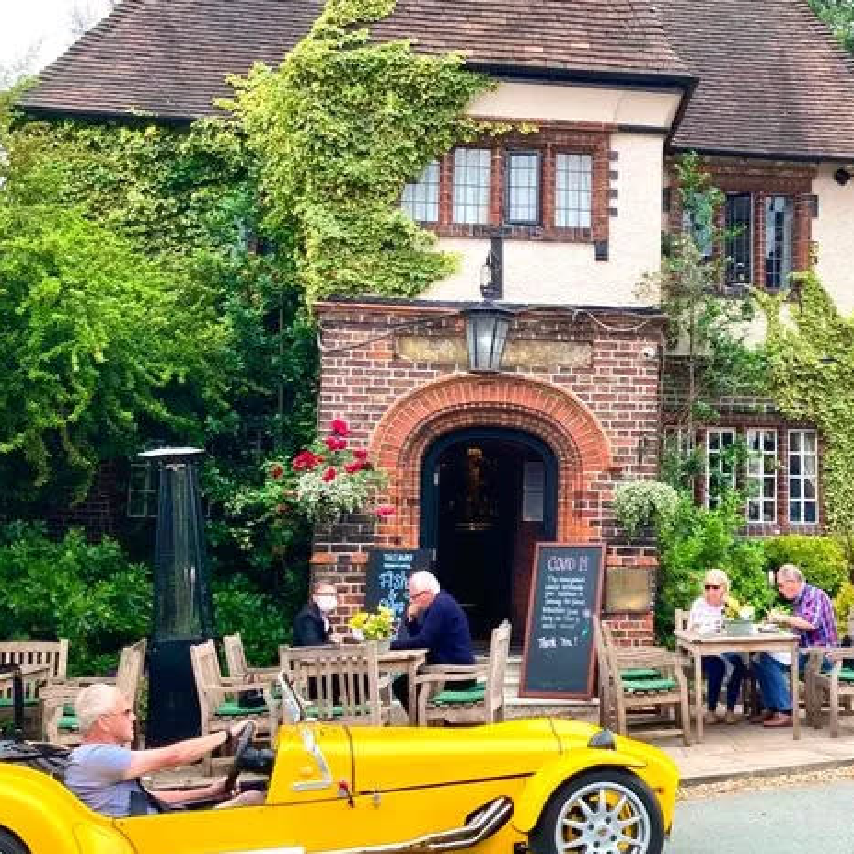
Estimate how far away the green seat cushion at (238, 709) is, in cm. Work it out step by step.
Edge pixels: (215, 709), (269, 710)
True size ≈ 39.2 cm
Size in pixels = √((269 − 215)² + (710 − 709)²) = 54 px
Focal length ≈ 1400 px
Depth = focal length × true size ÷ size in pixels = 1400 × 39.2 ÷ 54 = 1016.3 cm
